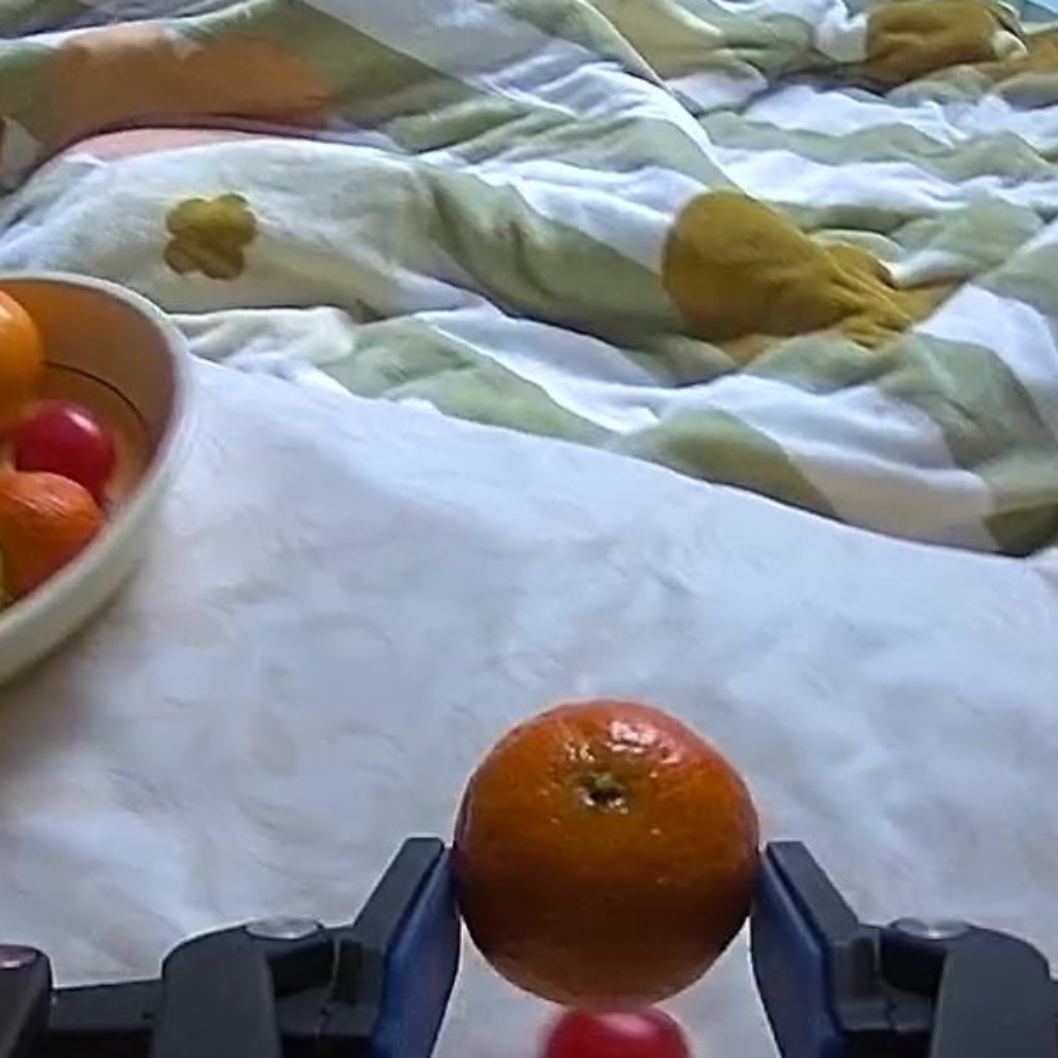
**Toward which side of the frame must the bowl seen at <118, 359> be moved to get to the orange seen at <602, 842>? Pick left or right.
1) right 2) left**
1

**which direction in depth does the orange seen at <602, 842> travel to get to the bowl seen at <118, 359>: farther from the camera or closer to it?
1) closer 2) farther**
2

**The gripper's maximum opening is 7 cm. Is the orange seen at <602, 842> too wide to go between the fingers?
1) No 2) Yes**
1

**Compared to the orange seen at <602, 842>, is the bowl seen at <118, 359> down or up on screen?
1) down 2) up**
2

